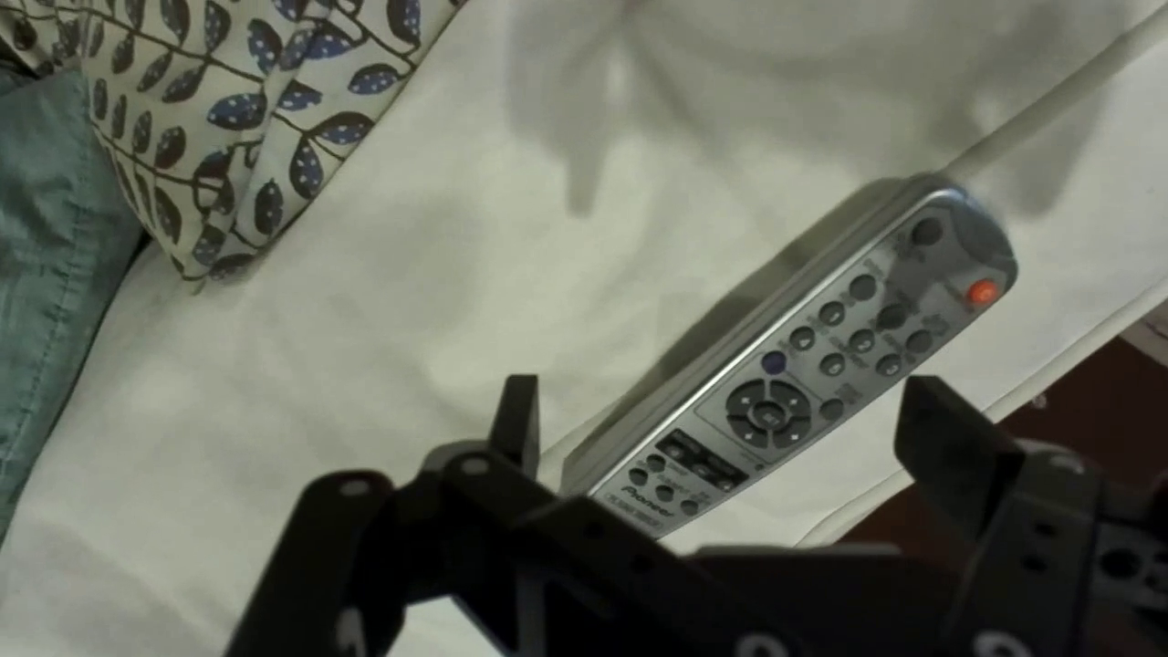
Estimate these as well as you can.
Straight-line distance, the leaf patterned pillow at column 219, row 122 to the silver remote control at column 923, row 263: 226 mm.
